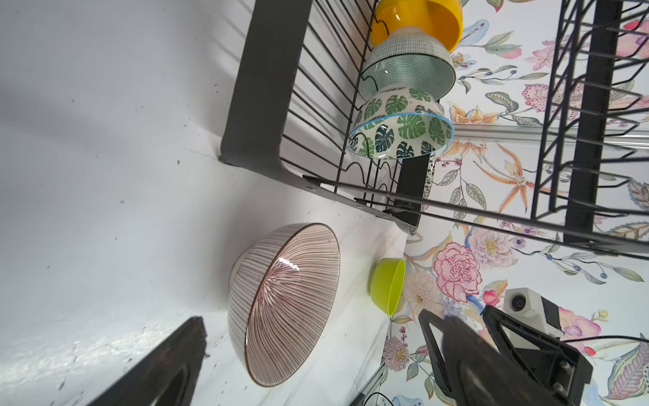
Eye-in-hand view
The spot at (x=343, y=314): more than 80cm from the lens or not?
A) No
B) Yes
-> A) No
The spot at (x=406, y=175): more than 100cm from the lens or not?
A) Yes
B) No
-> B) No
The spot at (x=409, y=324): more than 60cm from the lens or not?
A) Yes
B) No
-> A) Yes
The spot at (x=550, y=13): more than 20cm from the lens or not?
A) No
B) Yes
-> B) Yes
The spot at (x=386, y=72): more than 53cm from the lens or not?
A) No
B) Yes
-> A) No
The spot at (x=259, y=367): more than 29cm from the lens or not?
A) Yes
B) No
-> B) No
